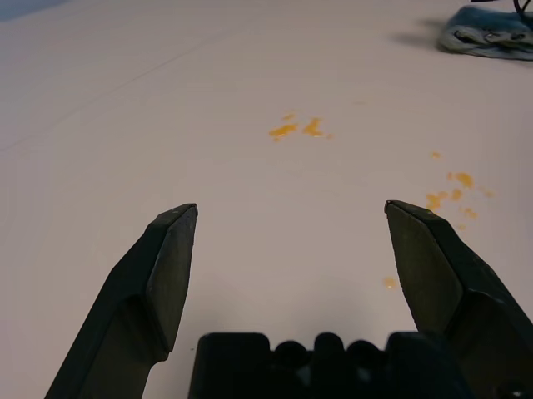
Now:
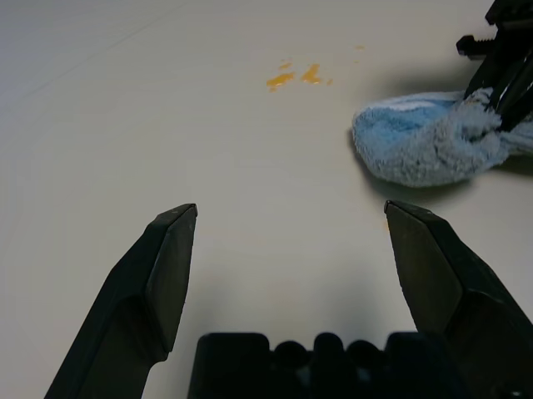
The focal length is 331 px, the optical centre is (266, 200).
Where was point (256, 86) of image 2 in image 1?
[261, 135]
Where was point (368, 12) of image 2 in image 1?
[364, 73]
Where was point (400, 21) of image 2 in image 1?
[392, 83]
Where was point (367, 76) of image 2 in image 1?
[363, 131]
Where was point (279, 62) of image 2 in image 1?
[283, 114]
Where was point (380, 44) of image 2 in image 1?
[374, 103]
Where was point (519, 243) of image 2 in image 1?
hidden
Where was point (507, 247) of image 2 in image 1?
hidden
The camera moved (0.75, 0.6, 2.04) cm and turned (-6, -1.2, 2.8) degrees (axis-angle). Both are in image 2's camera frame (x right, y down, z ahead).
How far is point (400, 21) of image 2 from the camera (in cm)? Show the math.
Match in image 1: (392, 83)
Lens distortion: small
With the camera's turn undone = (392, 83) rotated by (6, 1.2, -2.8) degrees = (399, 35)
Disparity in y = 35 − 21 = 14 px
Pixels from centre = 35 − 200 = -165 px
Depth = (focal length × move down − pixels from centre × move ahead) / disparity = (331 × 0.6 − (-165) × 2.04) / 14 = (198.6 − (-336.6)) / 14 = 535.2 / 14 = 38.2 cm
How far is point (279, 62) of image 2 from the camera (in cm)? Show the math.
Match in image 1: (283, 114)
Lens distortion: small
With the camera's turn undone = (283, 114) rotated by (6, 1.2, -2.8) degrees = (285, 75)
Disparity in y = 75 − 62 = 13 px
Pixels from centre = 75 − 200 = -125 px
Depth = (focal length × move down − pixels from centre × move ahead) / disparity = (331 × 0.6 − (-125) × 2.04) / 13 = (198.6 − (-255)) / 13 = 453.6 / 13 = 34.9 cm
